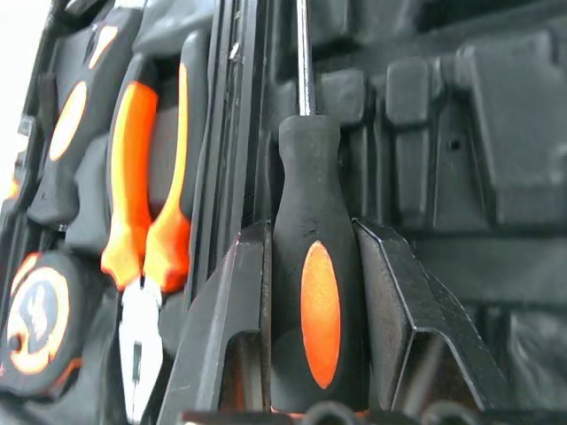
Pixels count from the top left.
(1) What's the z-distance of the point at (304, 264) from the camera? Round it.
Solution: Its depth is about 3 in.
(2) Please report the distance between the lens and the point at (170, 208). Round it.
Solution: Maybe 5 in.
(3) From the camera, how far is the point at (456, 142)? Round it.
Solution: Estimated at 4 in.
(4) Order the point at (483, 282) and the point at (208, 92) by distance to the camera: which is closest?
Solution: The point at (483, 282) is closest.
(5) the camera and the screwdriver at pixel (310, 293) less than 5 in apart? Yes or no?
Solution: Yes
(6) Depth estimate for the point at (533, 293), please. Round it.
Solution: 3 in from the camera.
